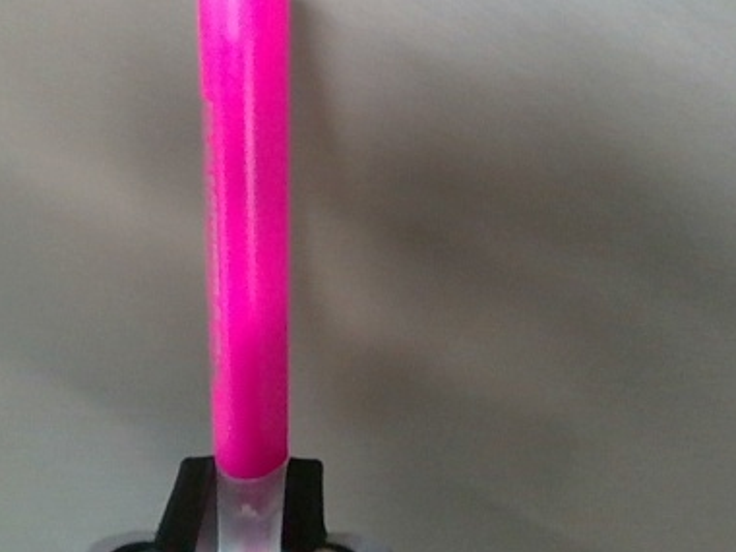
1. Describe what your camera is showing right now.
A bright pink, marker-like stick with a translucent whitish lower end runs down from the top of the view, left of center. Its lower end is between two black gripper fingers at the bottom. Behind it is a plain, blurry grayish surface with soft shadows.
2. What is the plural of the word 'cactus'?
The plural of 'cactus' is 'cacti', though 'cactuses' is also accepted.
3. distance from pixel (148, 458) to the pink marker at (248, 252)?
9.8 cm
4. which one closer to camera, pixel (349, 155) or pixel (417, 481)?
pixel (349, 155)
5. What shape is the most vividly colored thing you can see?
It's a long, straight, narrow cylinder.
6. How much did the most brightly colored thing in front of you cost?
I can't tell what it cost from this photo.
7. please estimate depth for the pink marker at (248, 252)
13.0 cm
